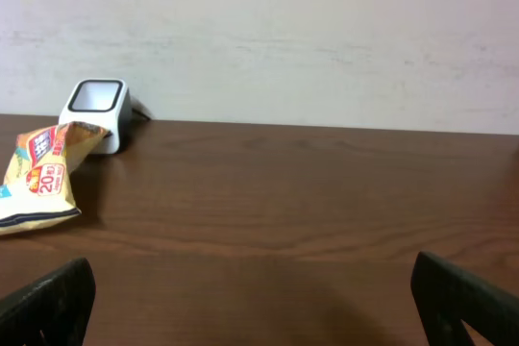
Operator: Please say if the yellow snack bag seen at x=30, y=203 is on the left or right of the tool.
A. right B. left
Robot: B.
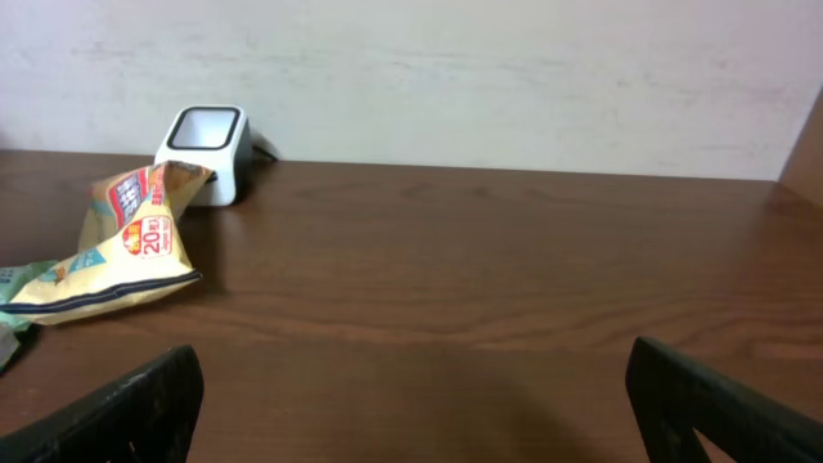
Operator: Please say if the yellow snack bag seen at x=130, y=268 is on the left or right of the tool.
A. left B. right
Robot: A.
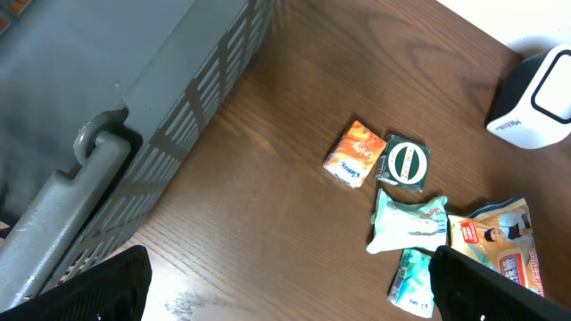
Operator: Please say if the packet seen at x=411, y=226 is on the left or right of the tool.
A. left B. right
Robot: B.
